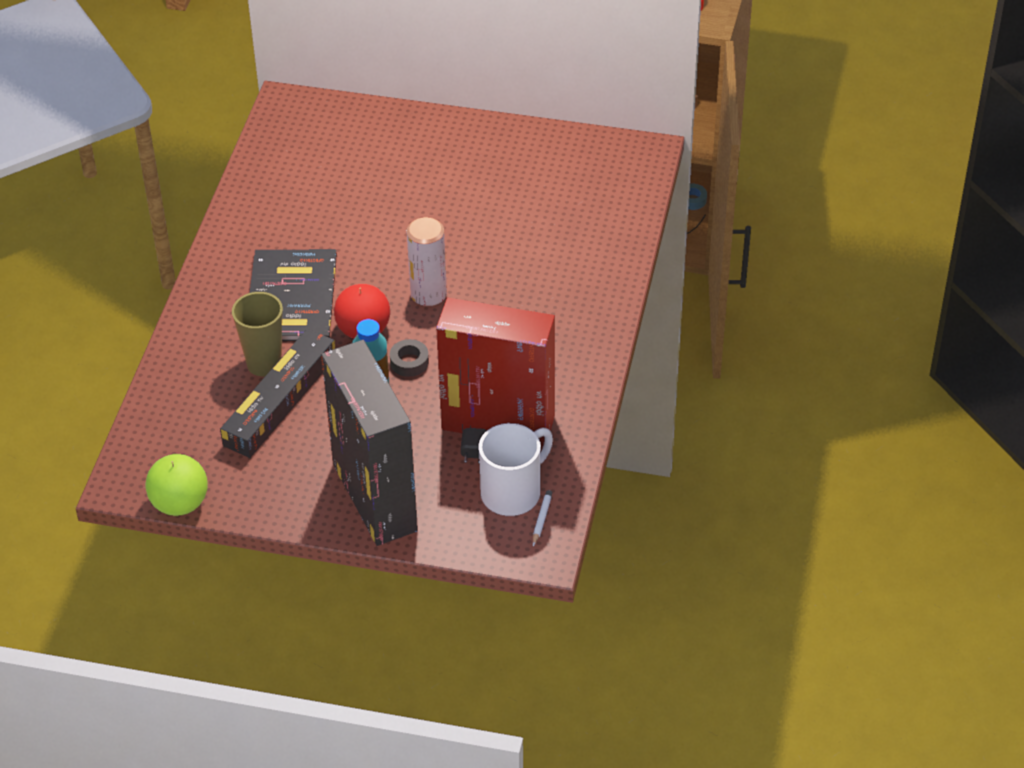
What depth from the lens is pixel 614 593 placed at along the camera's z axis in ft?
13.143

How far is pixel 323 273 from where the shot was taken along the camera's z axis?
3366 millimetres

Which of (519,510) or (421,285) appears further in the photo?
(421,285)

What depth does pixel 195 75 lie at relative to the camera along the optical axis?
496.0cm

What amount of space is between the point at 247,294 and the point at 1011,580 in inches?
61.31

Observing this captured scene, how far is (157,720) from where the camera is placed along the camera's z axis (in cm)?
271.1

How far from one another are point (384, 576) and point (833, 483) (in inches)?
32.80

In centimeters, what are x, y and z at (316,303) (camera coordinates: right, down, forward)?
(-28.3, -11.6, 332.4)

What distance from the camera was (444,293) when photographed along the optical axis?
3.330 metres

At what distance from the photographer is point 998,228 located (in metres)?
4.108

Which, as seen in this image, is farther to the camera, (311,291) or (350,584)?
(350,584)

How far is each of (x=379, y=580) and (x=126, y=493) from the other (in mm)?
991

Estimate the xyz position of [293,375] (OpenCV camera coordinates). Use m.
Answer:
(-0.304, -0.012, 3.194)

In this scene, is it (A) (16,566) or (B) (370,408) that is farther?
(A) (16,566)

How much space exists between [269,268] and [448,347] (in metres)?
0.444

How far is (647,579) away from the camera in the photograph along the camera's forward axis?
4.026 m

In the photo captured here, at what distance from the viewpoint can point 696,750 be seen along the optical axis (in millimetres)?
3786

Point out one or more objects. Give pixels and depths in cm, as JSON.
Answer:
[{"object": "can", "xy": [427, 261], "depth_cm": 326.2}, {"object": "mug", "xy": [512, 467], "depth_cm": 311.4}]
